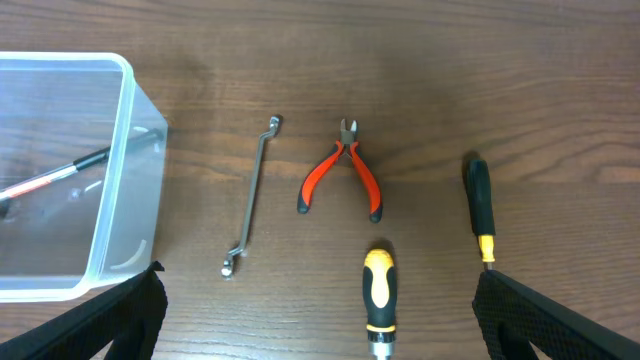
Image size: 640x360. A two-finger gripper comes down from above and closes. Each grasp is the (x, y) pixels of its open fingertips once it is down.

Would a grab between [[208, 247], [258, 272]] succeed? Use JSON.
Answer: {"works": true}

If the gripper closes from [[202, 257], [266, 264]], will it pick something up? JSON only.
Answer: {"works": true}

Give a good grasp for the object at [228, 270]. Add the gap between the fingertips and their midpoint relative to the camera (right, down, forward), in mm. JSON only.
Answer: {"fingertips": [[217, 252], [248, 265]], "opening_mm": 32, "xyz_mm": [-78, 76, 303]}

